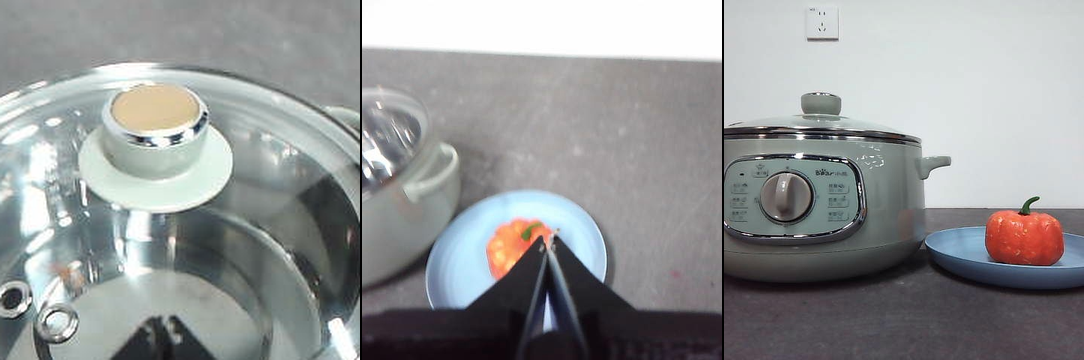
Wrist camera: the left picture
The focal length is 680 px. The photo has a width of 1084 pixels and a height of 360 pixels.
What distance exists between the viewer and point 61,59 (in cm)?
67.2

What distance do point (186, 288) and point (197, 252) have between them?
0.023 meters

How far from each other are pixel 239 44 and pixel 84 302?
399 mm

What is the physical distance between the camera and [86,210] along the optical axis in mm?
383

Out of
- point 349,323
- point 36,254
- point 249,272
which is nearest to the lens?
point 349,323

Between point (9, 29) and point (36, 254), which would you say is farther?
point (9, 29)

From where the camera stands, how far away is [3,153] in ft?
1.204

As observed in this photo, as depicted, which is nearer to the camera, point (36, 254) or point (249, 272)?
point (36, 254)

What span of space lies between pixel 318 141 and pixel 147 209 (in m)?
0.133

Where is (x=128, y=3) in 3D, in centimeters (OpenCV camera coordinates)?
(-5.7, -19.5, 75.8)

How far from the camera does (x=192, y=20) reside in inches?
28.85

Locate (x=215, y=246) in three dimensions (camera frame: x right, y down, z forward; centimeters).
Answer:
(2.2, 4.1, 41.7)

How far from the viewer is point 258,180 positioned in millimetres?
398

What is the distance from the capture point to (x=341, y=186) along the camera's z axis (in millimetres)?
361

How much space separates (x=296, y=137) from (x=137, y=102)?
12.4 centimetres

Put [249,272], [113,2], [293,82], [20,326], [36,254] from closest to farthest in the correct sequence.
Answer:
[20,326] < [36,254] < [249,272] < [293,82] < [113,2]

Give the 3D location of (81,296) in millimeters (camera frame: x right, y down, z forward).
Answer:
(-55, 65, 375)

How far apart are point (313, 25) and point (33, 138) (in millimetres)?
435

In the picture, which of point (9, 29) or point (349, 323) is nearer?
point (349, 323)

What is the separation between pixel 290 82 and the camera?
648 millimetres

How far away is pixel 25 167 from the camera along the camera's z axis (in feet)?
1.229

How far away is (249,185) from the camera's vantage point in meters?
0.401

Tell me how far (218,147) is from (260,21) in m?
0.461
